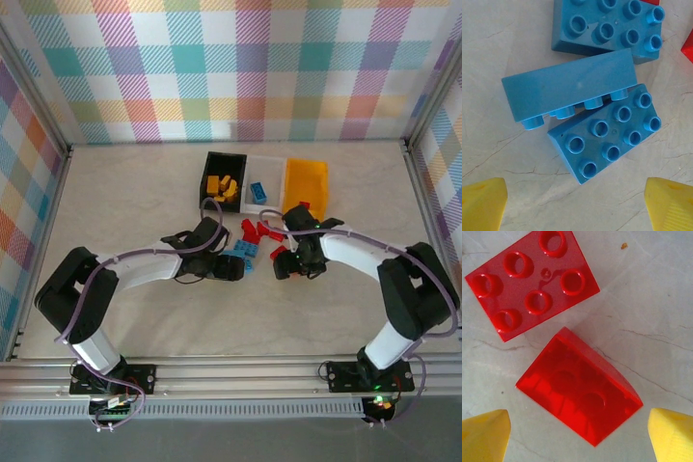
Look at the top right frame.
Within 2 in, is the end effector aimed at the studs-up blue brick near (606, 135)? Yes
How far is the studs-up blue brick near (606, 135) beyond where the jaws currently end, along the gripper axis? About 22 mm
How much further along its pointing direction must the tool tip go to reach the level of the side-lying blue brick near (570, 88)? About 13 mm
